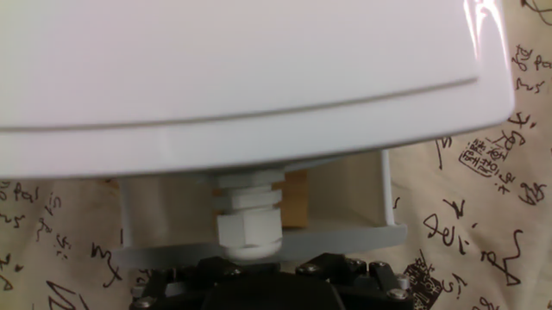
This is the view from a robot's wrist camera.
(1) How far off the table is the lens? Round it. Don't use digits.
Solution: thirty-two centimetres
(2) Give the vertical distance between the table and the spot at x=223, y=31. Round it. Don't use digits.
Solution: twenty centimetres
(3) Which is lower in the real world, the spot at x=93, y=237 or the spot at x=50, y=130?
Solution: the spot at x=93, y=237
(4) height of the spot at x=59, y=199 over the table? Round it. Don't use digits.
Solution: zero centimetres
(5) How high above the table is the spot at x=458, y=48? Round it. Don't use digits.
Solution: twenty centimetres
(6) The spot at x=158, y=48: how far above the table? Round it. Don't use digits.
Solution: twenty centimetres
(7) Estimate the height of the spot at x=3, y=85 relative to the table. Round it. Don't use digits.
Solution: twenty centimetres
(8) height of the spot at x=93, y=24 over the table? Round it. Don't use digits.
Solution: twenty centimetres
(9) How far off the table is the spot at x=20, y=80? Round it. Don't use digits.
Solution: twenty centimetres
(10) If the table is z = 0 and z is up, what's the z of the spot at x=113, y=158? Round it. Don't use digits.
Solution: twenty centimetres
